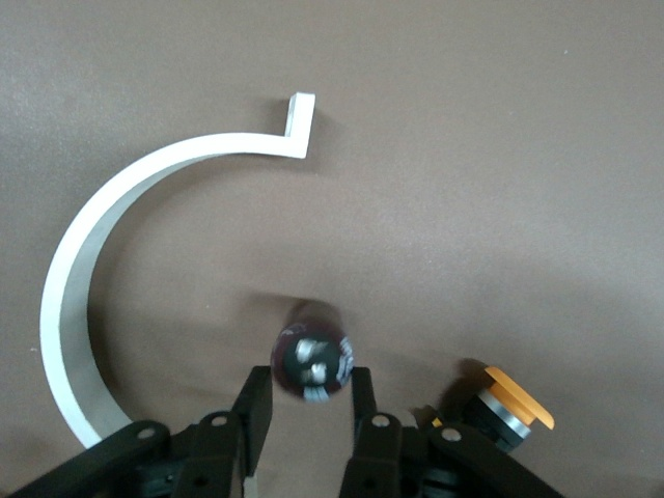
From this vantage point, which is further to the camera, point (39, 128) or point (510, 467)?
point (39, 128)

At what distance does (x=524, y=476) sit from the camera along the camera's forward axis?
93 mm

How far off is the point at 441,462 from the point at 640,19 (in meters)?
0.245

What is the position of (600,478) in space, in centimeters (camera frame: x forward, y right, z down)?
(23.9, 15.9, 13.5)

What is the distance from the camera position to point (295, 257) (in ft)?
0.616

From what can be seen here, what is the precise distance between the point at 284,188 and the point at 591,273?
0.175 m

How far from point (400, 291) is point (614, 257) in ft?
0.417

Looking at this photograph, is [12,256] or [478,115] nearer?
[12,256]

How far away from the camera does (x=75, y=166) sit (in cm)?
16.6

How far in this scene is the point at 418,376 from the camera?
0.207 metres

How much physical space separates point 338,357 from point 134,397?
10.2cm

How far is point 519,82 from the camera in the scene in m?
0.200

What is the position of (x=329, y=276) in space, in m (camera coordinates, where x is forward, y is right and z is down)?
(0.192, -0.003, 0.011)

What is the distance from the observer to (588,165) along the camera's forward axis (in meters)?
0.213

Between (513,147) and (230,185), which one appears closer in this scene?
(230,185)

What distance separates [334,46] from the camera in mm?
181

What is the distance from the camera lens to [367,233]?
193 millimetres
